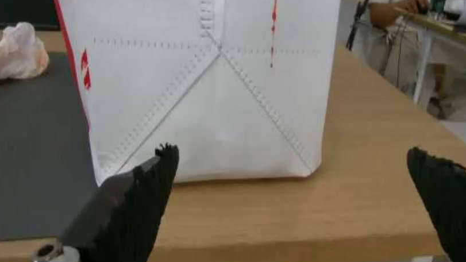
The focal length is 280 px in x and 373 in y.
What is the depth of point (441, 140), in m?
0.384
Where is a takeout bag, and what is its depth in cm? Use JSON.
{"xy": [200, 47], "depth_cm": 21.5}
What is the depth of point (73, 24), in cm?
20.6
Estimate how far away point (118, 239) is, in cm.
8.0
